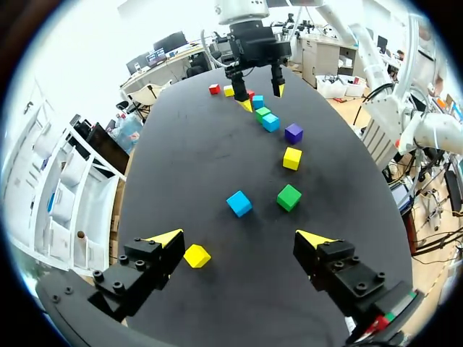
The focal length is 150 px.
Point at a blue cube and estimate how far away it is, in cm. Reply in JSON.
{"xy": [236, 202], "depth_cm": 25.6}
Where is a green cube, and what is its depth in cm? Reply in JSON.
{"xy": [288, 196], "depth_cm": 24.3}
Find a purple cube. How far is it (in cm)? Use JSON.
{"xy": [293, 133], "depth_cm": 30.8}
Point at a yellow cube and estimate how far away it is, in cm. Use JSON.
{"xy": [291, 158], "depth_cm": 27.8}
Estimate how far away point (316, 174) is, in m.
0.282
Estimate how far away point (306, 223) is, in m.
0.240
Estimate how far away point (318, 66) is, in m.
1.388
